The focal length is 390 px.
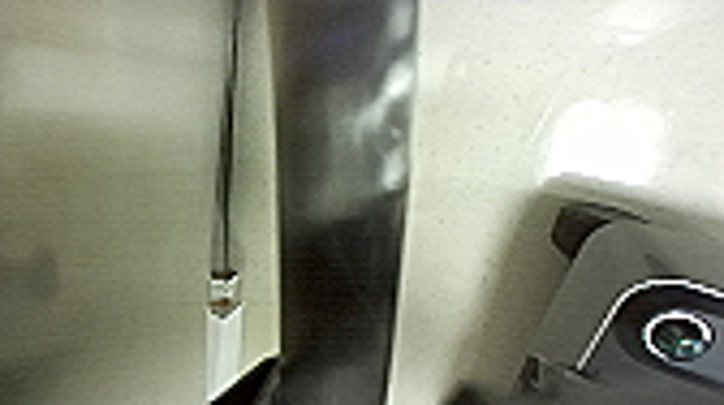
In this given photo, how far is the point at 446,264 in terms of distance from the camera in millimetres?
747

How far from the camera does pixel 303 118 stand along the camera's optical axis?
0.086 meters

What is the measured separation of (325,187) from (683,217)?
28.99 inches

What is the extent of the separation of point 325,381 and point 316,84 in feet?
0.263

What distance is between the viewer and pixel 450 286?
75.5 cm

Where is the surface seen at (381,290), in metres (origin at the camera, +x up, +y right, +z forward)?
(-0.022, 0.005, 0.098)

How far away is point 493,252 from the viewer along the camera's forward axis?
71.5 cm

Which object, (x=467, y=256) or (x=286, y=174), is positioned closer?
(x=286, y=174)

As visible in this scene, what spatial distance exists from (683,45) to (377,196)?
70.6cm

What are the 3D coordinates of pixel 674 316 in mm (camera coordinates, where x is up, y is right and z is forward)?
(-116, 316, 393)

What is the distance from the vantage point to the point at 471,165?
68.9cm

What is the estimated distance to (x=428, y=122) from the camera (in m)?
0.689

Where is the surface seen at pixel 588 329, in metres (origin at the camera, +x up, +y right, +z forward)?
(-0.140, 0.248, 0.426)

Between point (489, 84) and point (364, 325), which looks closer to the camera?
point (364, 325)

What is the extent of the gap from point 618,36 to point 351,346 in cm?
68.1

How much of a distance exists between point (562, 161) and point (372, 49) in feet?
2.142

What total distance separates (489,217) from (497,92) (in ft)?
0.713

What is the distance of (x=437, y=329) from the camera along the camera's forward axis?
787 millimetres

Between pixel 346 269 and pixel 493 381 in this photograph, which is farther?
pixel 493 381

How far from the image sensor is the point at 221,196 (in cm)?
73.9

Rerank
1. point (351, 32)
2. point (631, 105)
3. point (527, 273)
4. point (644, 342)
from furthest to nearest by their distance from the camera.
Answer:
point (527, 273) > point (631, 105) > point (644, 342) > point (351, 32)

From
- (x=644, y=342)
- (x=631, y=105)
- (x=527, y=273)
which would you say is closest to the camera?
(x=644, y=342)

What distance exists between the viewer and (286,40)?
0.087m
